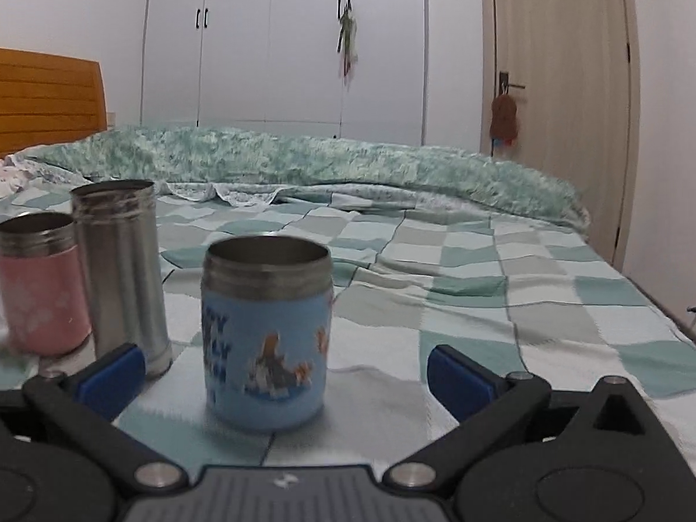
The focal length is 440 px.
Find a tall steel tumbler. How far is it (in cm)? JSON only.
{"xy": [113, 215], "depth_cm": 27.5}
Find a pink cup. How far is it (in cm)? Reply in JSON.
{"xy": [39, 270], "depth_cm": 30.1}
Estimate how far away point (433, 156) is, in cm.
106.8
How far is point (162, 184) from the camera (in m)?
1.11
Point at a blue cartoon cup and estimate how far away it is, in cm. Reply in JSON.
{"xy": [269, 286], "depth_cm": 23.1}
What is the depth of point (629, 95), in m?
1.69
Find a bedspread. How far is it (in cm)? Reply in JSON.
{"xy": [515, 291], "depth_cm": 49.0}
